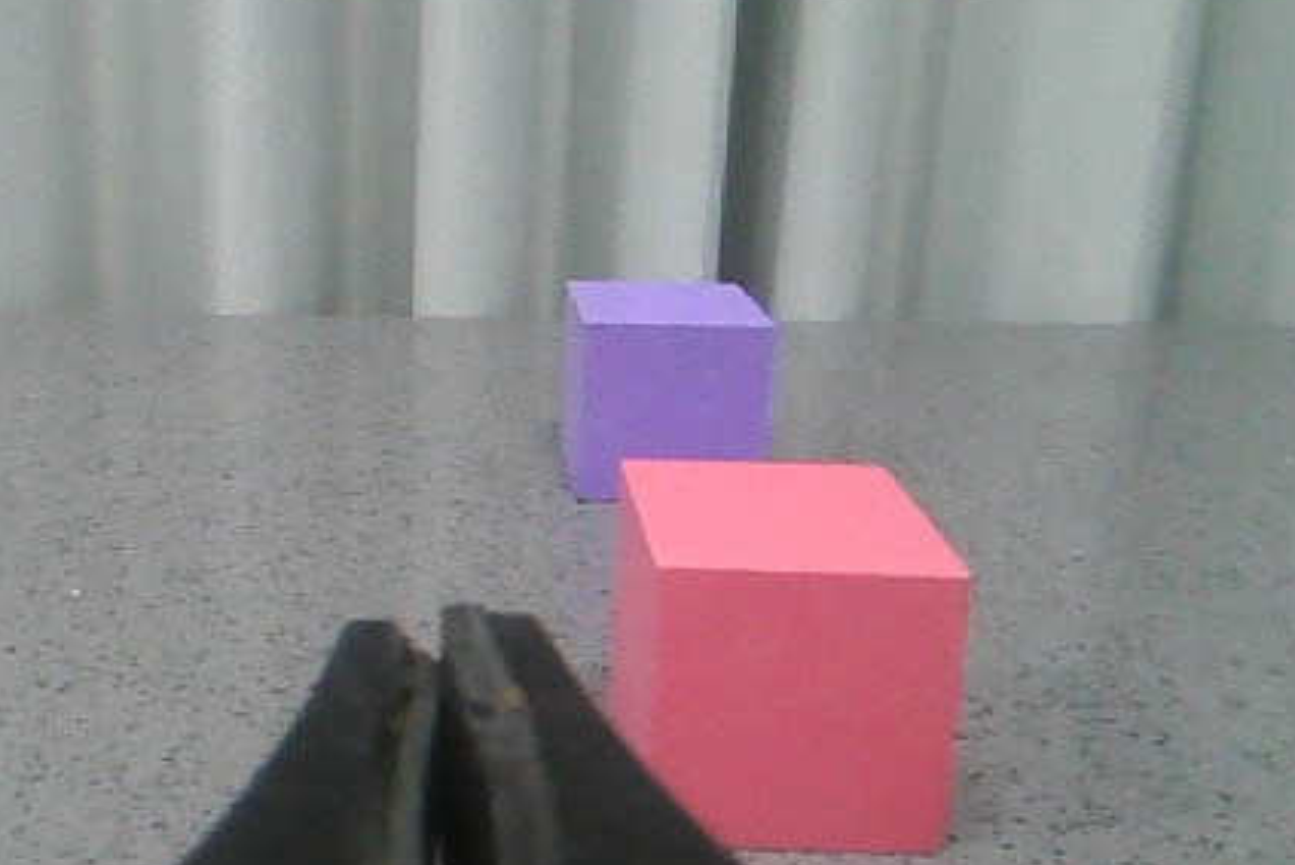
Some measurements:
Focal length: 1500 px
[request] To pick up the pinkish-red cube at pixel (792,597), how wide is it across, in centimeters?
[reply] Around 7.2 centimeters across.
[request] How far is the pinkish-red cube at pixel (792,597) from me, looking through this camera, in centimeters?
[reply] I'd say 28.9 centimeters.
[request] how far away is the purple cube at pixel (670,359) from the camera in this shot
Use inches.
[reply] Maybe 18.5 inches.
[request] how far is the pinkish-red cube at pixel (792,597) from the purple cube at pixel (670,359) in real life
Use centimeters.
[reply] 18.8 centimeters
